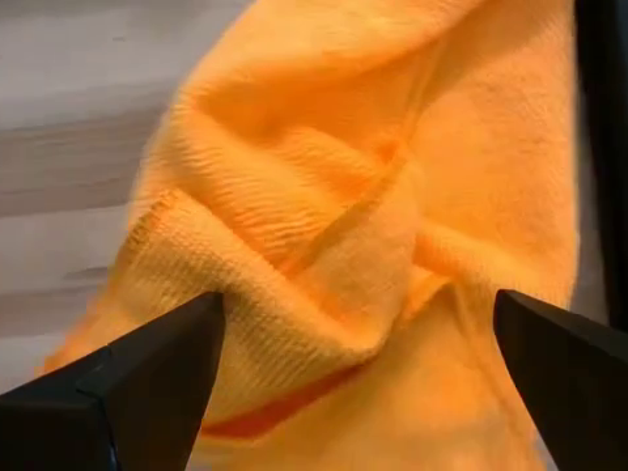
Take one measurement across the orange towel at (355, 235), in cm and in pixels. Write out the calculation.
Real size ≈ 13.7 cm
Opposite edges: (126, 235), (575, 235)
Size in the image = 575 − 126 = 449 px
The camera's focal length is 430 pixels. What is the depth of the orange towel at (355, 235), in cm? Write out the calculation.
Distance from the camera = focal length × real size ÷ size in the image = 430 × 13.7 ÷ 449 = 13.1 cm
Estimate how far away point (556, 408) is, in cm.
8.3
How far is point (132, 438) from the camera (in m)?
0.07
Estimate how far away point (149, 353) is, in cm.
7.1
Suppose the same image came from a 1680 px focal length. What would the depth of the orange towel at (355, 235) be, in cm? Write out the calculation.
Distance from the camera = focal length × real size ÷ size in the image = 1680 × 13.7 ÷ 449 = 51.3 cm
